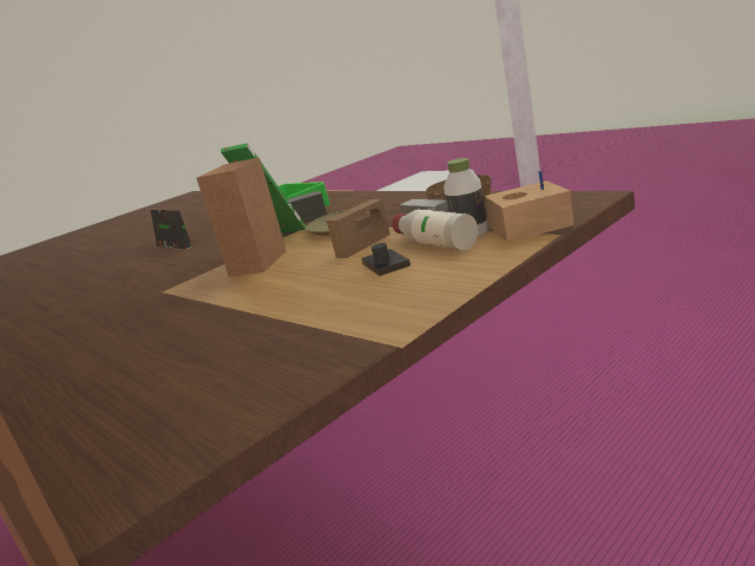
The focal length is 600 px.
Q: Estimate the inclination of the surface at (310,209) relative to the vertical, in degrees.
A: 0
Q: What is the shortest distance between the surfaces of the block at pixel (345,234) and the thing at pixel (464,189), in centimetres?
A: 11.3
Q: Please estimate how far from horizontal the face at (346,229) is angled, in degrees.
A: 89
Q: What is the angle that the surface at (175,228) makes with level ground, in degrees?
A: 80
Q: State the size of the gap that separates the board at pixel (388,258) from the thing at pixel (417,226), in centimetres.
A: 3.4
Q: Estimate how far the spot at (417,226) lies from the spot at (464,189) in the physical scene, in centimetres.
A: 8.3
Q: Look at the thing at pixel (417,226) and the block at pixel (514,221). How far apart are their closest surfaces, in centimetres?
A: 3.1
